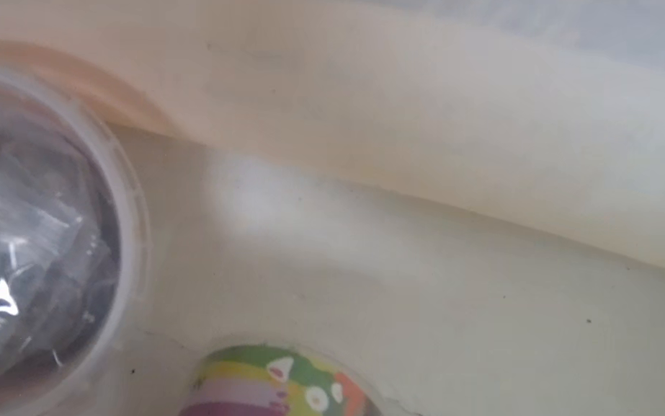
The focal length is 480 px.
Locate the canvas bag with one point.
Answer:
[493, 158]

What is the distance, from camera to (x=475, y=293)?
0.177 m

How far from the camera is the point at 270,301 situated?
158mm

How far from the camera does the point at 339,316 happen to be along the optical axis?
162mm

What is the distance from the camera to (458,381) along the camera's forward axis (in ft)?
0.548

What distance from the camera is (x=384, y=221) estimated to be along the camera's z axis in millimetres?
175

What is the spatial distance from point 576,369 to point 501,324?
0.027 m

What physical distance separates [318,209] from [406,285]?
0.037 m

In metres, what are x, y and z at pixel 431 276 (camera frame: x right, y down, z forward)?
(0.031, 0.022, 0.174)

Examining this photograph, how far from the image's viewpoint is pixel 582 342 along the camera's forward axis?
182 millimetres

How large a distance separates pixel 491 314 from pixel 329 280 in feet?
0.179

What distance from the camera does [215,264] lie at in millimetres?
156

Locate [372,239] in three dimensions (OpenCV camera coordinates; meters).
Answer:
(0.012, 0.010, 0.172)

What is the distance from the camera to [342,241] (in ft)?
0.556
